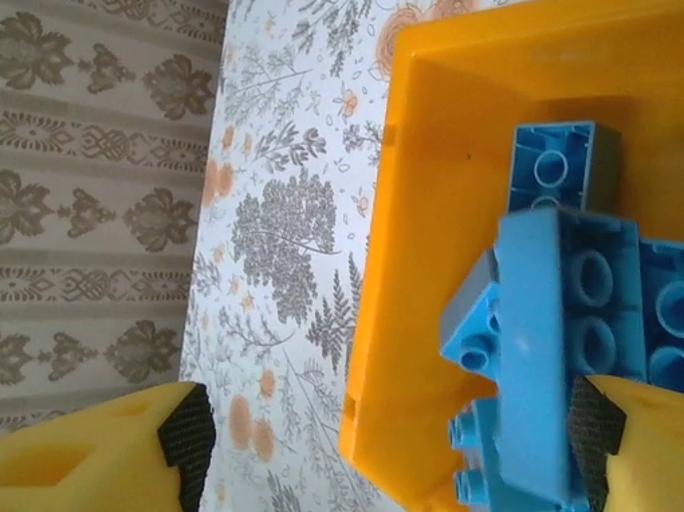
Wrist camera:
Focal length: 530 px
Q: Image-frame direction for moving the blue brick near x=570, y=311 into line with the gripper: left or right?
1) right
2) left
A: 2) left
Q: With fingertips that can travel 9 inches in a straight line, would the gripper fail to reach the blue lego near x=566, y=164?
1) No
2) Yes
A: 1) No
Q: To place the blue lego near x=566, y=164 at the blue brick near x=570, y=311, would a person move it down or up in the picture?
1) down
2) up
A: 1) down
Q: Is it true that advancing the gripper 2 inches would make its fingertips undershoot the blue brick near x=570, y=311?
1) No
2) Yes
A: 1) No
